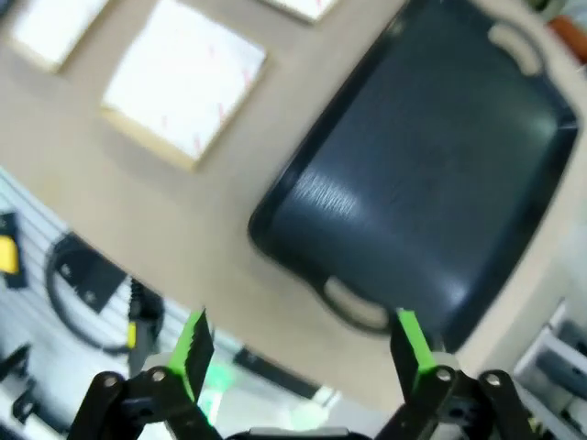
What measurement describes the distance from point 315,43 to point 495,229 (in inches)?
11.60

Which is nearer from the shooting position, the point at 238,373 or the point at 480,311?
the point at 480,311

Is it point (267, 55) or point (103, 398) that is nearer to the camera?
point (103, 398)

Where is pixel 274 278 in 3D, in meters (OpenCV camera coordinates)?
(-0.024, 0.053, 0.342)

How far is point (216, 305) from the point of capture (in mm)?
343

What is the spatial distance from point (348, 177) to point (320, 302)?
0.135 meters

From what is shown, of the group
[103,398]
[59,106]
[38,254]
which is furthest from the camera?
[38,254]

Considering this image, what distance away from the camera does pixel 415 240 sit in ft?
1.129

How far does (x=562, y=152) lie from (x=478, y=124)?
143 millimetres

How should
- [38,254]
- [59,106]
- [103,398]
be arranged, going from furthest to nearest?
[38,254]
[59,106]
[103,398]

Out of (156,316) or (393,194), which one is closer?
(393,194)

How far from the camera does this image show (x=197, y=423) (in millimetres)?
74

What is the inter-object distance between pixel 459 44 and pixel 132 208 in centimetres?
40.9

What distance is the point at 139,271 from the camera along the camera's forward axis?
1.091 ft

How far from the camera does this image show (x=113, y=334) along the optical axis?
48.6 cm

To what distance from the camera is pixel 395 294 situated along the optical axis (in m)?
0.353

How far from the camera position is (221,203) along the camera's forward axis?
326mm

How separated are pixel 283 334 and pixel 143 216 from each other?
0.196 meters

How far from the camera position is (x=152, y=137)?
12.21 inches

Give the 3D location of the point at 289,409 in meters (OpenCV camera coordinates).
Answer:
(-0.015, 0.310, 0.509)

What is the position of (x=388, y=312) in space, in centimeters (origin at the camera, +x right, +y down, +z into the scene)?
(10.1, 9.5, 35.5)

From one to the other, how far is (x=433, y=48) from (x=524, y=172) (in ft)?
0.617

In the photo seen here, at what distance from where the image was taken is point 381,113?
32.0cm
